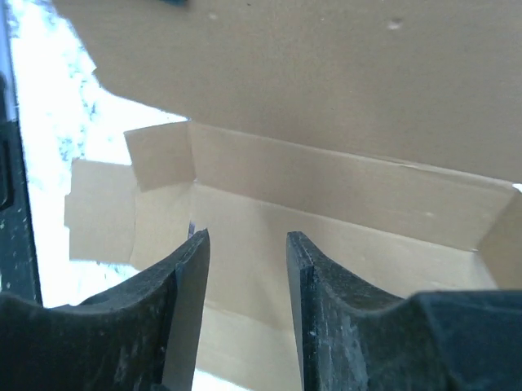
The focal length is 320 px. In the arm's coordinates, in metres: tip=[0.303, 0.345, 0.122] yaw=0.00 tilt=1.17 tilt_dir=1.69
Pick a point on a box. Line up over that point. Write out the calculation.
Box: at (354, 124)
Where the gripper would land: (289, 255)
Offset right in the image: about 0.051 m
Offset up in the image: about 0.050 m
Image right, in the arm's axes = (cos(yaw), sin(yaw)) = (cos(0.00), sin(0.00)) = (1.000, 0.000)
Image up, in the arm's axes = (-sin(yaw), cos(yaw)) = (0.000, 1.000)
Move = offset right * image right + offset up * image up = 0.051 * (1.000, 0.000) + 0.050 * (0.000, 1.000) = (0.051, 0.050) m
New position = tip + move = (0.303, 0.345) + (0.051, 0.050) = (0.354, 0.395) m
Distance to move = sqrt(0.051^2 + 0.050^2) = 0.071 m
Lined up before the move (within 0.02 m)? 0.071 >= 0.02, so no
